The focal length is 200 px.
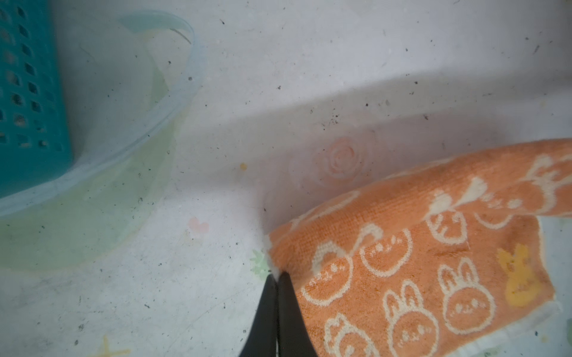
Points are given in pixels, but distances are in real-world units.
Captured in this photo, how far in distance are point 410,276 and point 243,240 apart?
0.15 m

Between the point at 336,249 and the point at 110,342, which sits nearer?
the point at 336,249

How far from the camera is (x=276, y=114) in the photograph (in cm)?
17.0

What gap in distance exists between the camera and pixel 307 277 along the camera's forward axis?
9.9 centimetres

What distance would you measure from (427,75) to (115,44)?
0.869ft

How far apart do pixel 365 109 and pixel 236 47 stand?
0.12 metres

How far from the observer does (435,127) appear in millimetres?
187

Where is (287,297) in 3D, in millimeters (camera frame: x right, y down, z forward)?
(3, 45, 76)

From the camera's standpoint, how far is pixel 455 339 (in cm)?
18.4

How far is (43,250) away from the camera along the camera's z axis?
0.15 metres

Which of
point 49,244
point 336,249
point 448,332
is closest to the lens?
point 336,249

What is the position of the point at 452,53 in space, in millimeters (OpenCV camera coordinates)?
(162, -103, 187)

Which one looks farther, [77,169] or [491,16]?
[491,16]

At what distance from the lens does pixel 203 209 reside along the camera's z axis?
166mm

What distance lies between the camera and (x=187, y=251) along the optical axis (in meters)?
0.17

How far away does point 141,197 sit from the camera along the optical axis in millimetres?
161

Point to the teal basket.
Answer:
[27,92]

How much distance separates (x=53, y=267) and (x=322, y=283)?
0.695ft
